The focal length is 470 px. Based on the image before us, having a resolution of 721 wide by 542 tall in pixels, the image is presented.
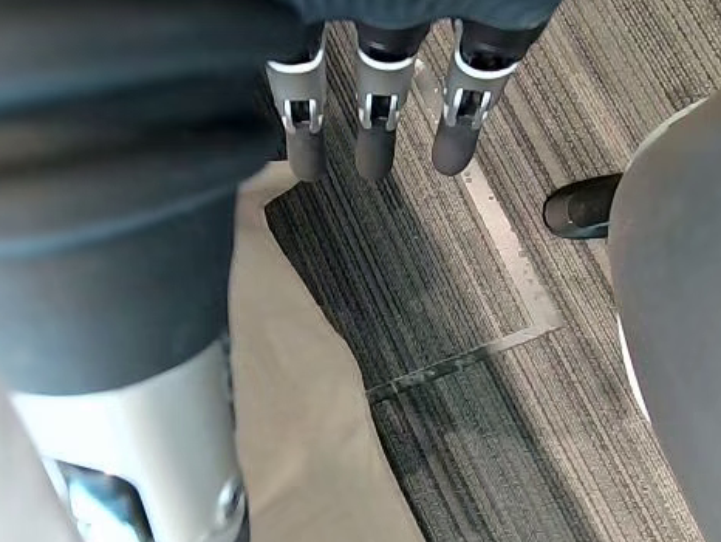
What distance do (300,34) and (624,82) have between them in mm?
609

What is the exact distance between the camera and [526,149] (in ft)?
1.923

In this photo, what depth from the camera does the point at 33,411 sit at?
6.5 centimetres

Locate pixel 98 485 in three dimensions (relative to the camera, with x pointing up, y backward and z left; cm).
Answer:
(-3.2, -6.8, 3.9)

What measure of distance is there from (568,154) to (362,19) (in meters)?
0.562

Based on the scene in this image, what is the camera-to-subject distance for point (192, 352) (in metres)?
0.072

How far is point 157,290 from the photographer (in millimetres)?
64

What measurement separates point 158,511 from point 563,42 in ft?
2.133

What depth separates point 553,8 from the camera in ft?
0.289

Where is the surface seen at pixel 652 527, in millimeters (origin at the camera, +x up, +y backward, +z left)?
(-295, -546, -335)

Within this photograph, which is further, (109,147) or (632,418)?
(632,418)

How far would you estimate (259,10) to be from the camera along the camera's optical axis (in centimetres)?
5.5

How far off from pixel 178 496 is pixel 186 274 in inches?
1.43

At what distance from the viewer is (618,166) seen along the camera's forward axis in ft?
1.824

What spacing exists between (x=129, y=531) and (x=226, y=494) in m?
0.019

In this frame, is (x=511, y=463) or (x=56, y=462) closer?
(x=56, y=462)

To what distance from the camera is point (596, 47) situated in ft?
1.850

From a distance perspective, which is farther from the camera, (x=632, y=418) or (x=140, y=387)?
(x=632, y=418)

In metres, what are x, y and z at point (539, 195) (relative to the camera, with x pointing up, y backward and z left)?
(0.091, -0.582, -0.216)

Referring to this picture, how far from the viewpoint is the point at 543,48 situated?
0.581m
